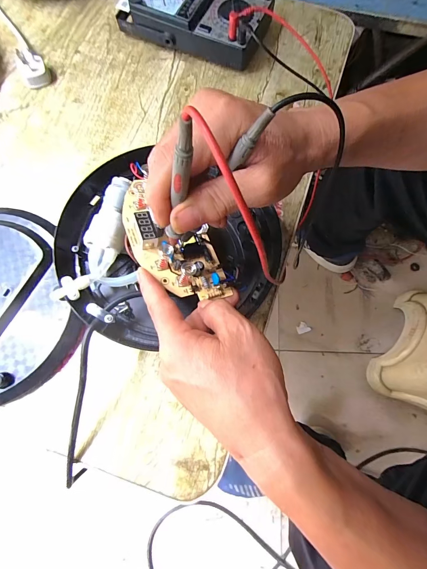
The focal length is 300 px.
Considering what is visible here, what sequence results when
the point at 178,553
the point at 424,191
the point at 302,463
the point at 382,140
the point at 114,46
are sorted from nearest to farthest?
the point at 302,463 < the point at 382,140 < the point at 424,191 < the point at 114,46 < the point at 178,553

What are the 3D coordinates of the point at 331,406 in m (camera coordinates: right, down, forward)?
(0.305, 0.313, 0.745)

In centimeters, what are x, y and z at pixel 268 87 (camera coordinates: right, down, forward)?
(7.8, -27.2, 40.1)

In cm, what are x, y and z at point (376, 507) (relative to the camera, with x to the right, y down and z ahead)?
(10.3, 13.9, 18.2)

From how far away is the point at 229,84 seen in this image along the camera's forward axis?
402 millimetres

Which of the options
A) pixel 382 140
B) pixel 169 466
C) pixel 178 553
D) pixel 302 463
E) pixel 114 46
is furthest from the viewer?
pixel 178 553

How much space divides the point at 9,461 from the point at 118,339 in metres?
0.701

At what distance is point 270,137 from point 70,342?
0.279m

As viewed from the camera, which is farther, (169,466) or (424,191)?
(424,191)

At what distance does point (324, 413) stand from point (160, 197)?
2.436 feet

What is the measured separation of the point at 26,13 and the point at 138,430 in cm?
59.4

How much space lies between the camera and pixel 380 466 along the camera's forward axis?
0.705m

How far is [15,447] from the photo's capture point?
0.736 meters

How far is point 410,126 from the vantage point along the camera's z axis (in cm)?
23.9

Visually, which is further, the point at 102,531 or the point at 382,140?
the point at 102,531

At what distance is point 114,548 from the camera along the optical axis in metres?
0.690

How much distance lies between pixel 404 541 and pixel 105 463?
0.822 feet

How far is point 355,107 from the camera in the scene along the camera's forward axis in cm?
22.4

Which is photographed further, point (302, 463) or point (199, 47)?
point (199, 47)

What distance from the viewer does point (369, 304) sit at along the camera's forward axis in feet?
2.641

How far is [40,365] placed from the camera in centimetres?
31.4

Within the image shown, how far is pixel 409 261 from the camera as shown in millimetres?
826

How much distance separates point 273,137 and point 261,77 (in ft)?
0.966
